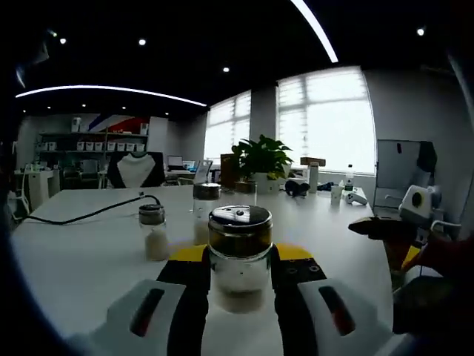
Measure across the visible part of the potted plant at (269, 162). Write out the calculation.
Actual span ≈ 33.9 cm
Edge pixels: (238, 171), (289, 158)
Apparent span = √((289 - 238)² + (171 - 158)²) = 53 px
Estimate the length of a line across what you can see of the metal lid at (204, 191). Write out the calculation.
Actual span ≈ 4.8 cm
Edge pixels: (193, 191), (220, 191)
Apparent span = 220 - 193 = 27 px
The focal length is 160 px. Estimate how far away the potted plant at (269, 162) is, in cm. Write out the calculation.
Depth = focal length · actual span / apparent span = 160 · 33.9 / 53 = 102.3 cm
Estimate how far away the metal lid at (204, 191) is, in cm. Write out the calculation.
Depth = focal length · actual span / apparent span = 160 · 4.8 / 27 = 28.4 cm
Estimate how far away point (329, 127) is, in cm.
202.9
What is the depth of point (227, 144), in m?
3.683
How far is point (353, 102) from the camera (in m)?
1.699
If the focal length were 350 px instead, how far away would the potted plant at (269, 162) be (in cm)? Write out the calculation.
Depth = focal length · actual span / apparent span = 350 · 33.9 / 53 = 223.9 cm
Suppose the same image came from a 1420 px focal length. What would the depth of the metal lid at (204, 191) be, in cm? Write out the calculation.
Depth = focal length · actual span / apparent span = 1420 · 4.8 / 27 = 252.4 cm
